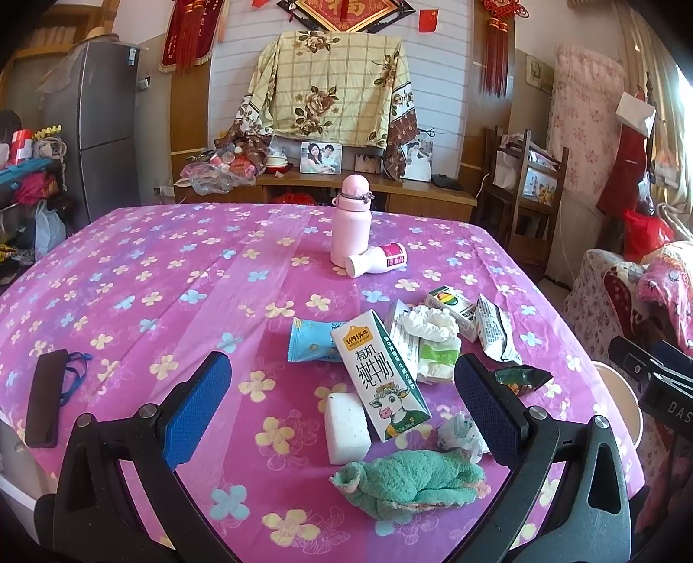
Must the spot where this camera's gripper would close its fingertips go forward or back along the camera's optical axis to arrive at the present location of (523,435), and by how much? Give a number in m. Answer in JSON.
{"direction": "back", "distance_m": 0.075}

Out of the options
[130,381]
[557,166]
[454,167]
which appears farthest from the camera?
[454,167]

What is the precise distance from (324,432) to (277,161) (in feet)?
5.039

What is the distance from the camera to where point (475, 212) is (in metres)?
1.678

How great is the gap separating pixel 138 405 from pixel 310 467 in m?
0.203

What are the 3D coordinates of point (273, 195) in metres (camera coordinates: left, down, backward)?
(0.402, -0.514, -1.461)

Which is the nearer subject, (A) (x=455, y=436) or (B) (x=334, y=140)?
(A) (x=455, y=436)

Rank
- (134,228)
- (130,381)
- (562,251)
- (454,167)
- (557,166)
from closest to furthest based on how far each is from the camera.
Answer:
1. (130,381)
2. (134,228)
3. (557,166)
4. (562,251)
5. (454,167)

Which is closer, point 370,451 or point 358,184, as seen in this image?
point 370,451

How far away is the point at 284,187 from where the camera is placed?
1467 mm

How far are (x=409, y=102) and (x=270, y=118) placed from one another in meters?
0.845

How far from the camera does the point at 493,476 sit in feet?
0.589

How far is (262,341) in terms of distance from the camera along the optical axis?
0.325m

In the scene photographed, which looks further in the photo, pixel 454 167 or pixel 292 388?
pixel 454 167

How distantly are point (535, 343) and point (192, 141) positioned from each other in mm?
2104

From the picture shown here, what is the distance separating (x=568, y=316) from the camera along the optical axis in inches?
33.59

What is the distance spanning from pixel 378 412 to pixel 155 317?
0.346 metres

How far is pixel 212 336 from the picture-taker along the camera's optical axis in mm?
321

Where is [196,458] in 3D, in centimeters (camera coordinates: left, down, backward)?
(13.6, 16.4, -18.1)

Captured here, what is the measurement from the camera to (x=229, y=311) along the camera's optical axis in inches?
14.45

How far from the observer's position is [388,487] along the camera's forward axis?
0.474 ft

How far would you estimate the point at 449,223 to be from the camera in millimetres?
798

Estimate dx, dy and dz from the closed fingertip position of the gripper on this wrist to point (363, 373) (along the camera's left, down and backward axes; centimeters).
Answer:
(-1.9, 4.6, -10.0)

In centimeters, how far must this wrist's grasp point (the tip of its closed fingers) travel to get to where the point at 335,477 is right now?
10.8

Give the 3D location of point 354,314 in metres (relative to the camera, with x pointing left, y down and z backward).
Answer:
(-0.017, 0.045, -0.386)

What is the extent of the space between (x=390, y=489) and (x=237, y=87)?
6.536 ft

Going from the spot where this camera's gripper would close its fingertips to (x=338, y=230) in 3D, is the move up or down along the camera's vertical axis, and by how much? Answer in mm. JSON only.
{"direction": "up", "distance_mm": 129}
